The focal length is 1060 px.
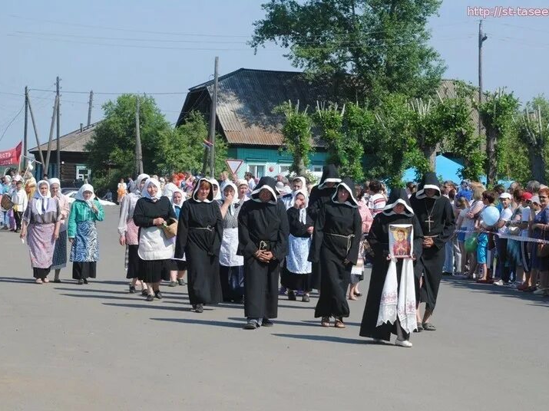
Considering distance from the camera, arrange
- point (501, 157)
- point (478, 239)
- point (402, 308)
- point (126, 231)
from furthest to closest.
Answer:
point (501, 157), point (478, 239), point (126, 231), point (402, 308)

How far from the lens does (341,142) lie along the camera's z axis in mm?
53304

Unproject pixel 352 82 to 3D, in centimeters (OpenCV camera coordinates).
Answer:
(496, -788, 6761)

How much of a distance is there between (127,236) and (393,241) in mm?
6107

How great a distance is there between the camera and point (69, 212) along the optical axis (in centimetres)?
1827

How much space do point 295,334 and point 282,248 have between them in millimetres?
1265

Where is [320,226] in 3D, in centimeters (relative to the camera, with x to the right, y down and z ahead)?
(56, 26, 1294)

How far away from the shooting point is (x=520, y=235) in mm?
18349

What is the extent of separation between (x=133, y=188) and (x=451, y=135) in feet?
82.0

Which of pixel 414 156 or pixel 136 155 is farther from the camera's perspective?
pixel 136 155

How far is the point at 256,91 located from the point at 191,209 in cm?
5720

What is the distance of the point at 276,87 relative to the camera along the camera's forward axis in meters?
71.9

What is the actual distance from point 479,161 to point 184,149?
3179 cm

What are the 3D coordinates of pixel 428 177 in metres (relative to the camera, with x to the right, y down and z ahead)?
(1.85, -0.34, 12.71)

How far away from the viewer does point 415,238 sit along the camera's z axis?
38.6ft

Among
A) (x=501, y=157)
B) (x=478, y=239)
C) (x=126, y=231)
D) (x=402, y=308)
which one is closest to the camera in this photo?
(x=402, y=308)

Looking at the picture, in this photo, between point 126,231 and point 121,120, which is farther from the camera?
point 121,120

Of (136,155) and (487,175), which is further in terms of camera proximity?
(136,155)

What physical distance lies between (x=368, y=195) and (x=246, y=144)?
141 ft

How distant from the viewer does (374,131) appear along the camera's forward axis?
53644 mm

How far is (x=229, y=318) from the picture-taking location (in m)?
13.6

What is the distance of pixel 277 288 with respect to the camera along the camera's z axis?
511 inches

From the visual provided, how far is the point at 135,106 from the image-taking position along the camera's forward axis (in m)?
74.6
